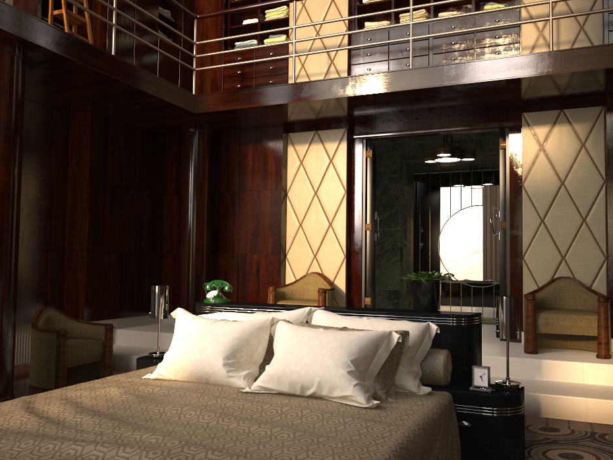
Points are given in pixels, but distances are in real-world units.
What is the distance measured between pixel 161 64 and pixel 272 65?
3.54ft

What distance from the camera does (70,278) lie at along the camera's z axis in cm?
504

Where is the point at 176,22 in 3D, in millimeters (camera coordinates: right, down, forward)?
(-1347, -2141, 6051)

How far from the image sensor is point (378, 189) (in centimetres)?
687

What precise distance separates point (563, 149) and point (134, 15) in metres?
3.89

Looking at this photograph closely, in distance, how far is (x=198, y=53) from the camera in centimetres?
611

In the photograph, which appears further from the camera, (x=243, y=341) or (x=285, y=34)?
(x=285, y=34)

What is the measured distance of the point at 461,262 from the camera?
6763mm

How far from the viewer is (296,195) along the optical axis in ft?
18.1

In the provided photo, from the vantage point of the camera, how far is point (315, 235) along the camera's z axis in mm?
5413

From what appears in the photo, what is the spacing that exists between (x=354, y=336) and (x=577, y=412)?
6.36 feet

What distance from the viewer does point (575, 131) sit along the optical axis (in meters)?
4.63

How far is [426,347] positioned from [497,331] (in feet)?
1.02

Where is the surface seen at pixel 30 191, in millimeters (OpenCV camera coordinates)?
(-2254, -312, 4749)

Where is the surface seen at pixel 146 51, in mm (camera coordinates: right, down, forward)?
(-1500, -1669, 5480)

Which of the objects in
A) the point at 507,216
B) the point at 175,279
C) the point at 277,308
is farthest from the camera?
the point at 175,279

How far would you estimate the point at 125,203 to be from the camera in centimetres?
546

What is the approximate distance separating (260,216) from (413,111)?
5.58 ft

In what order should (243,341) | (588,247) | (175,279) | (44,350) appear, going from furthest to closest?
(175,279) > (588,247) > (44,350) > (243,341)

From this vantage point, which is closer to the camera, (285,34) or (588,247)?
(588,247)

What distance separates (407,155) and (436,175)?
1.52 feet

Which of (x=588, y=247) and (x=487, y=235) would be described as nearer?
(x=588, y=247)

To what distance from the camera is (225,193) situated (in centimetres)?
571
